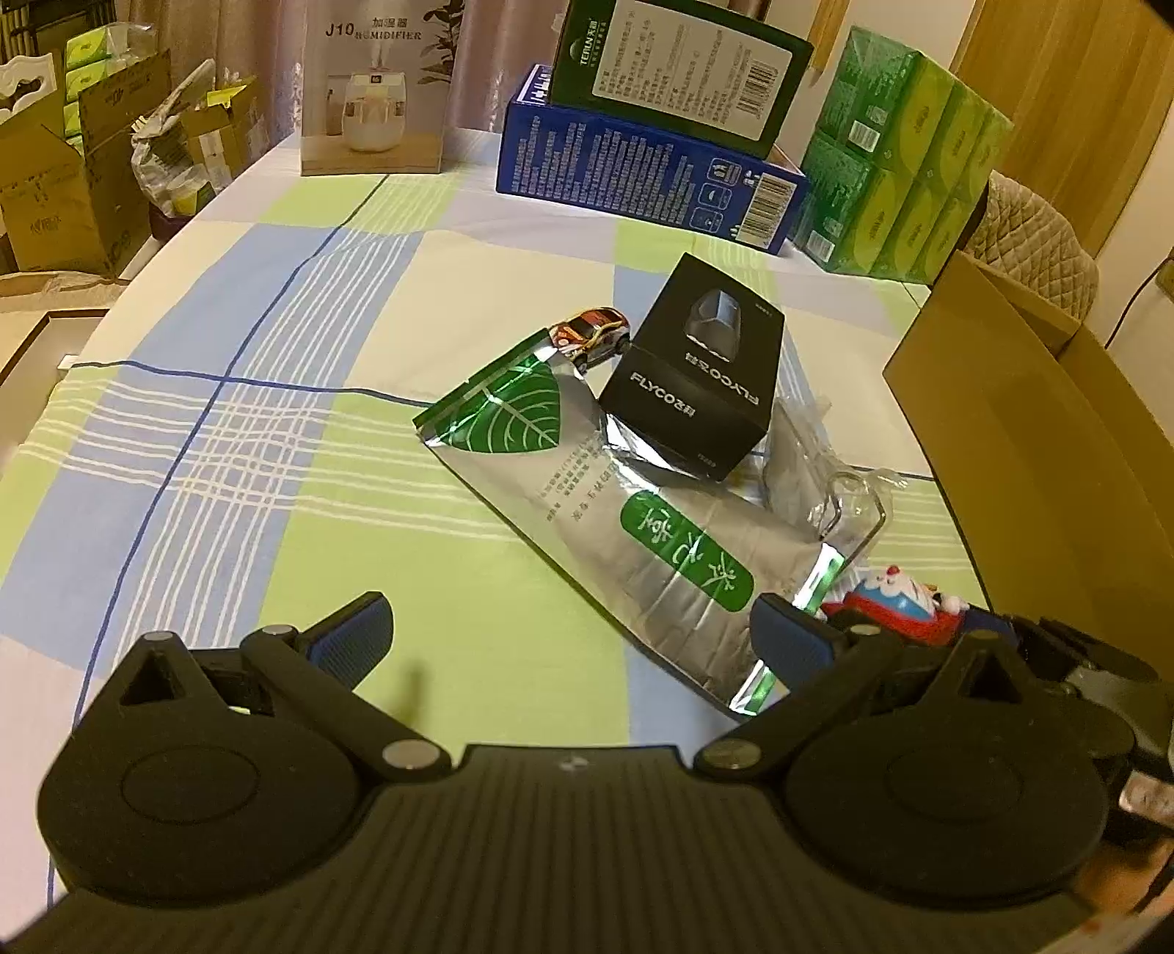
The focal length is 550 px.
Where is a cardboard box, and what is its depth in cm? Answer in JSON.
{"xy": [560, 153], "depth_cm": 41.8}
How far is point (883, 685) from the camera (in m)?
0.074
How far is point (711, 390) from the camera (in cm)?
25.3
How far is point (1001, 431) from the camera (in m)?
0.270
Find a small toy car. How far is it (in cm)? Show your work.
Pixel: (593, 336)
Edge pixels: (580, 313), (605, 359)
Size in the image = sqrt((605 - 580)**2 + (359 - 313)**2) = 52 px
True size ~ 3.1 cm
Depth = focal length * true size / size in the image = 550 * 3.1 / 52 = 32.8 cm
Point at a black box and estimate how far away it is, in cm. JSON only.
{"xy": [690, 385], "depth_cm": 25.3}
